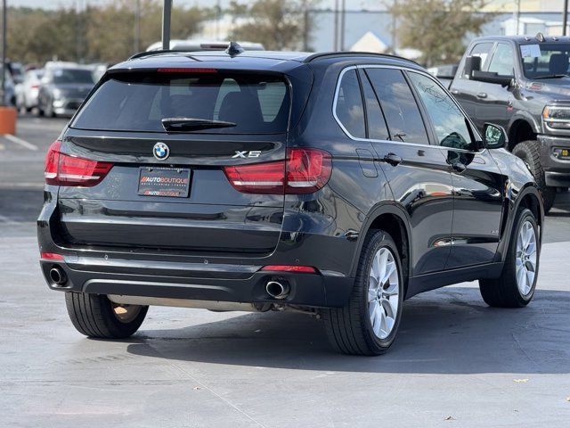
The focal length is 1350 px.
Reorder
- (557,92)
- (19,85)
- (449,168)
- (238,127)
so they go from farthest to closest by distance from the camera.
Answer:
(19,85) → (557,92) → (449,168) → (238,127)

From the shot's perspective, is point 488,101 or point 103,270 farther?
point 488,101

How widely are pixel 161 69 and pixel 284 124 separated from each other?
88 cm

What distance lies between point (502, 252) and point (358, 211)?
2385 mm

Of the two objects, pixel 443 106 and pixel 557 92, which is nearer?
pixel 443 106

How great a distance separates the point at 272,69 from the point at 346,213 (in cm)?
90

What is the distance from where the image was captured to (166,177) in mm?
7348

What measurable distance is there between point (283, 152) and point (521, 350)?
2.07 m

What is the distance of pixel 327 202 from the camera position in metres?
7.25

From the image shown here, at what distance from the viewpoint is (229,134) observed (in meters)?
7.30

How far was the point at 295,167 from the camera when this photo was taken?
7.17m

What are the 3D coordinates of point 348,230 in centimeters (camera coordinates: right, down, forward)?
(35, 9, 738)

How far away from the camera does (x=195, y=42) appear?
24062mm

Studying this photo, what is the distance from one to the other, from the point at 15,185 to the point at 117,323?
44.4ft

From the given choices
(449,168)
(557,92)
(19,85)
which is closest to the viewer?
(449,168)

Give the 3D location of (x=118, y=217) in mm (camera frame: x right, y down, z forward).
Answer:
(-916, 17, 7422)

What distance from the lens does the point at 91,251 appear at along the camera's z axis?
7500mm

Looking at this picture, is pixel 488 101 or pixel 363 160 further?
pixel 488 101

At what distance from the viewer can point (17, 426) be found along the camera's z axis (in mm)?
6113

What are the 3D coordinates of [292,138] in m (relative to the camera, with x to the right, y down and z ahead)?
(0.04, -0.40, 7.21)

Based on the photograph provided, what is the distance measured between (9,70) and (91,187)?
51641 mm

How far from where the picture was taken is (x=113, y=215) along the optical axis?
24.4 ft

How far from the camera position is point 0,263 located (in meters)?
12.2
